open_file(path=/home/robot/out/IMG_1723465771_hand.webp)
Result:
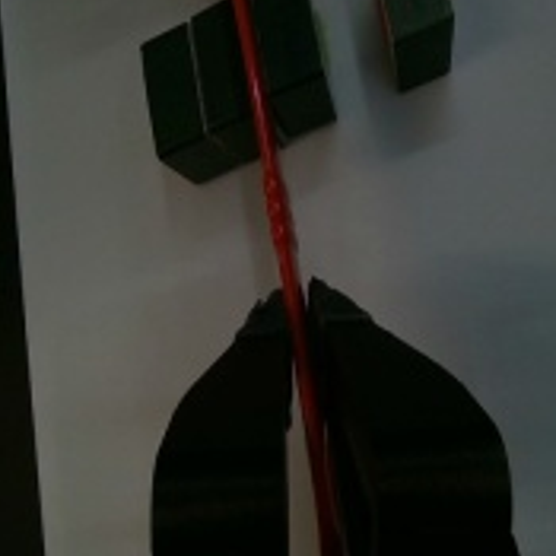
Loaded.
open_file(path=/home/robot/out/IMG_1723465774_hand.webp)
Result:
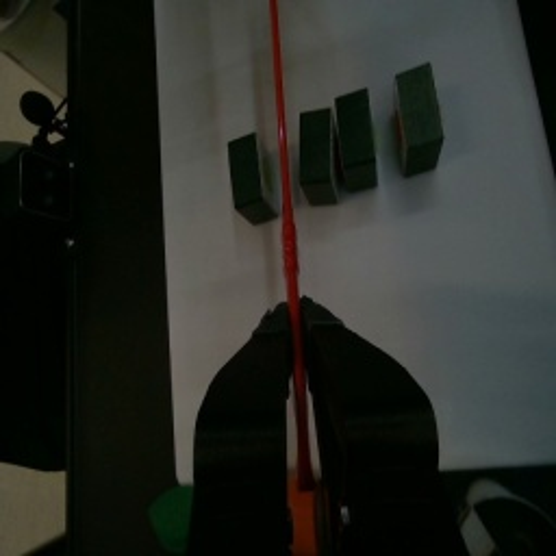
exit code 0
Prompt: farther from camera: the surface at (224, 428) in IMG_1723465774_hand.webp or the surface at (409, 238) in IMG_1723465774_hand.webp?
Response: I'd go with the surface at (409, 238) in IMG_1723465774_hand.webp.

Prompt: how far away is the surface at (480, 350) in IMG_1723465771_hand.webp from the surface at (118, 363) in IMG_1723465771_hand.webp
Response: 0.156 m or so.

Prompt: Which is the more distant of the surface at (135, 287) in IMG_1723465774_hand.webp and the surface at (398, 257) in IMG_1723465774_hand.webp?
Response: That's the surface at (135, 287) in IMG_1723465774_hand.webp.

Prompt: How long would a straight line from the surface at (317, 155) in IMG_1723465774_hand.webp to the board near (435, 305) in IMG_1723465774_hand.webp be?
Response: 0.102 m

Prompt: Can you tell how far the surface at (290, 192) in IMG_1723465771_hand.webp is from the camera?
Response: Approximately 0.209 m.

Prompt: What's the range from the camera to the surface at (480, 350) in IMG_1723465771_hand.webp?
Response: Somewhere near 0.183 m.

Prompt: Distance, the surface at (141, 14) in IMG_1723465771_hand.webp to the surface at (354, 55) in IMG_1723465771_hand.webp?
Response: Approximately 0.110 m.

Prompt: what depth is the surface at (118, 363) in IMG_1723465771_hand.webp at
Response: About 0.231 m from the camera.

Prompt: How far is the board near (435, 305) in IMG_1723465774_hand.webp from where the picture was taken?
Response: 0.214 m, roughly.

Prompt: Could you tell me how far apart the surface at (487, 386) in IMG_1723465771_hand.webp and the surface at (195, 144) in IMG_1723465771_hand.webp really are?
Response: I'd say 0.128 m.

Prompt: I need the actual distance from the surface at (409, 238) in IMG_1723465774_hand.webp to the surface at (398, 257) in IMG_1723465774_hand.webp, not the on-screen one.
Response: Around 0.012 m, point to point.

